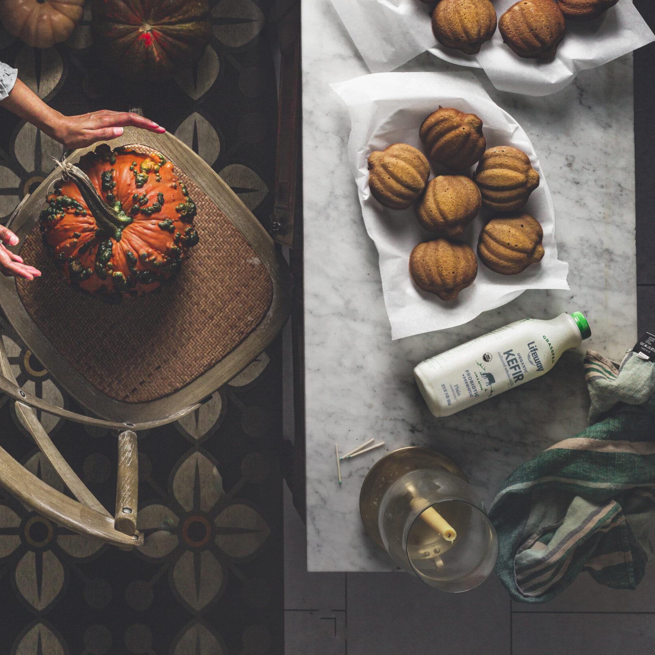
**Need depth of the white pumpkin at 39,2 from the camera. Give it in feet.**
Estimated at 5.3 feet.

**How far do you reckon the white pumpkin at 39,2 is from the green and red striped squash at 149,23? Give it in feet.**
The distance is about 0.7 feet.

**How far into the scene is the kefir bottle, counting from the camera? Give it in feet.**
Estimated at 3.9 feet.

